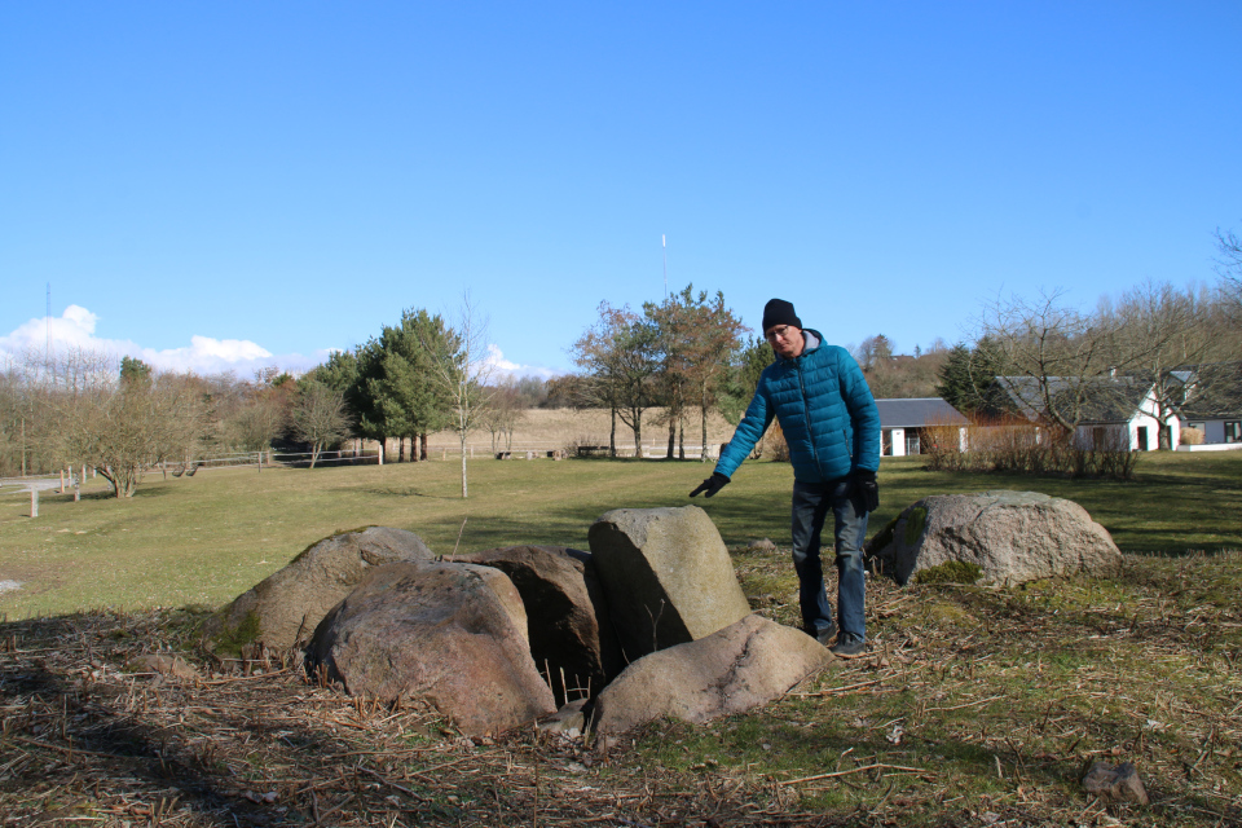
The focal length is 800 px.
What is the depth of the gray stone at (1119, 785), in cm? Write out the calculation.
Opposite edges: (1082, 781), (1144, 786)
True size ≈ 21.0 cm
Size in pixels = √((1144 − 1082)² + (786 − 781)²) = 62 px
Distance = focal length × true size / size in pixels = 800 × 21.0 / 62 = 271.0 cm
